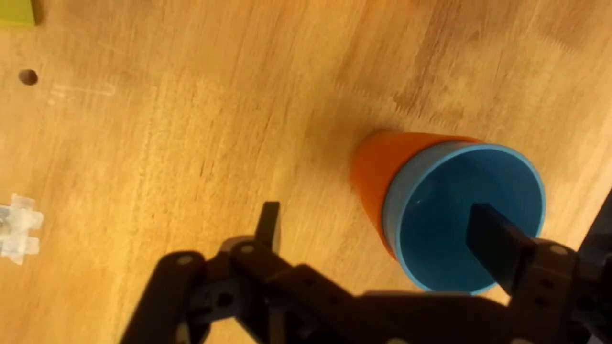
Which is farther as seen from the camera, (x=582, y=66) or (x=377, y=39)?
(x=582, y=66)

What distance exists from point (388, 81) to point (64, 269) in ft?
0.854

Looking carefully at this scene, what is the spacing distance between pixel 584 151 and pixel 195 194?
1.031ft

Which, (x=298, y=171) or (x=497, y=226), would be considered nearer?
(x=497, y=226)

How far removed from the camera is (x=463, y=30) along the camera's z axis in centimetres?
24.5

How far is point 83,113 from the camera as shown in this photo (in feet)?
0.712

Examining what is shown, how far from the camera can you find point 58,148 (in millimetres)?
220

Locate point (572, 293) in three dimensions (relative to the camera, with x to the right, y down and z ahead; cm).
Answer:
(6.7, 3.0, 8.9)

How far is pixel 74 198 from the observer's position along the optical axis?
0.756 feet

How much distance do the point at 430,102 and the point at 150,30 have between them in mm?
192

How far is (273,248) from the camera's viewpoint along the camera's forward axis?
4.96 inches

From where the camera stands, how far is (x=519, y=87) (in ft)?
0.871

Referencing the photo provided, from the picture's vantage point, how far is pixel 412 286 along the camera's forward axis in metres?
0.300

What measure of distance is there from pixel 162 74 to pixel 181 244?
0.385 feet

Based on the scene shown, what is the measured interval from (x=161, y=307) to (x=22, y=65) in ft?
0.650

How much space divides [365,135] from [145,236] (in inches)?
6.72

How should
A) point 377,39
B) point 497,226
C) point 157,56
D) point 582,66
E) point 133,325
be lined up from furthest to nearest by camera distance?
point 582,66 → point 377,39 → point 157,56 → point 497,226 → point 133,325

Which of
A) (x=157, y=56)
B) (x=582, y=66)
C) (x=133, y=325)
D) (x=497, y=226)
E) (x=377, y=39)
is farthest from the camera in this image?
(x=582, y=66)

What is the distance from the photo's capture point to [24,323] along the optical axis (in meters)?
0.248

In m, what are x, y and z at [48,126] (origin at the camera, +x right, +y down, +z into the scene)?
(-0.159, -0.029, 0.215)

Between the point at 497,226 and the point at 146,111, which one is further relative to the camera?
the point at 146,111

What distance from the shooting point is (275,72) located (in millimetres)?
230

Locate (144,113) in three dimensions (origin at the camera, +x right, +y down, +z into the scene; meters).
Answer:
(-0.103, -0.038, 0.223)
